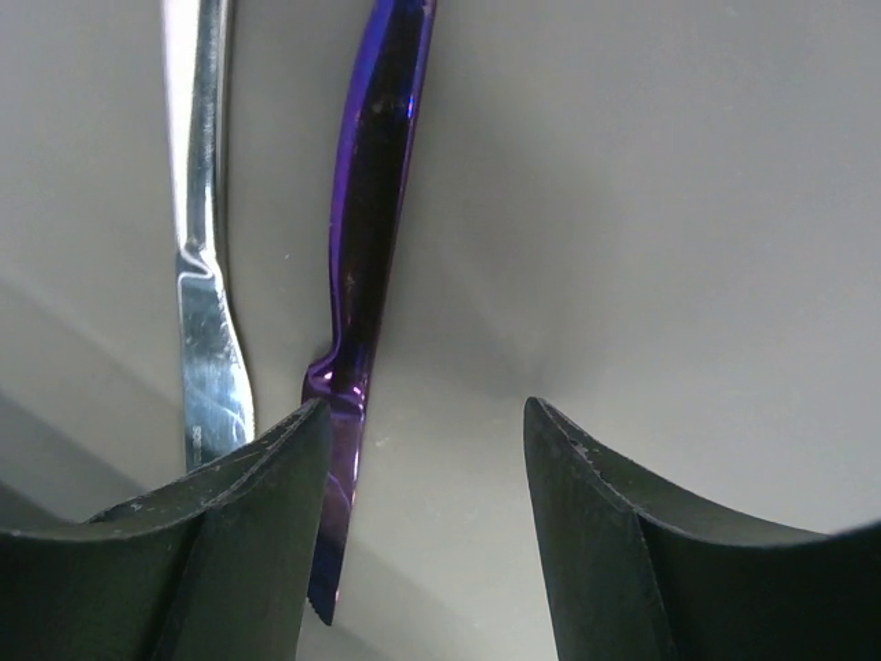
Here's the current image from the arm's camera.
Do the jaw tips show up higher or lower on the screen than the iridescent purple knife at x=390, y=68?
The jaw tips are lower in the 2D image.
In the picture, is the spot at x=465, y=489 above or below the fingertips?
In the picture, the spot at x=465, y=489 is below the fingertips.
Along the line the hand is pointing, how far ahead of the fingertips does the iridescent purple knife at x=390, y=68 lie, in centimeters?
Approximately 4.1 cm.
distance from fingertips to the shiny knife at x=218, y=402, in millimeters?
I'd put it at 67 mm.
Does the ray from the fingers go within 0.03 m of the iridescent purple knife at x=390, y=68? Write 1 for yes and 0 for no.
0
